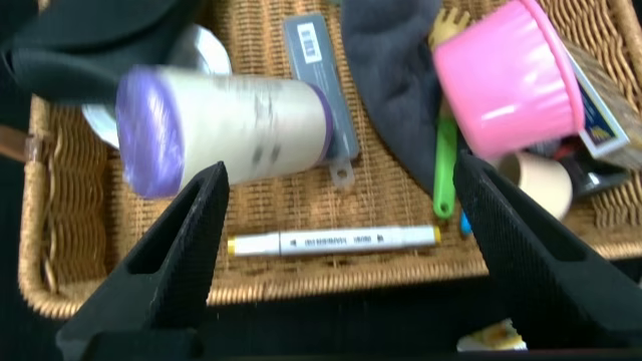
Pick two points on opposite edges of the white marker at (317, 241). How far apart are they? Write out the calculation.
Physical span ~ 14.9 cm
Edges: (227, 246), (439, 236)
Span in pixels = sqrt((439 - 227)**2 + (246 - 236)**2) = 212 px
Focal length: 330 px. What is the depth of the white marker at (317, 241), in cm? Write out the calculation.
Distance = focal length * physical span / span in pixels = 330 * 14.9 / 212 = 23.2 cm
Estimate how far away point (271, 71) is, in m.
0.27
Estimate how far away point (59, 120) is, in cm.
20.1
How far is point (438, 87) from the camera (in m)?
0.24
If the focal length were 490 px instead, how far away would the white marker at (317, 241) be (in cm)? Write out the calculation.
Distance = focal length * physical span / span in pixels = 490 * 14.9 / 212 = 34.4 cm
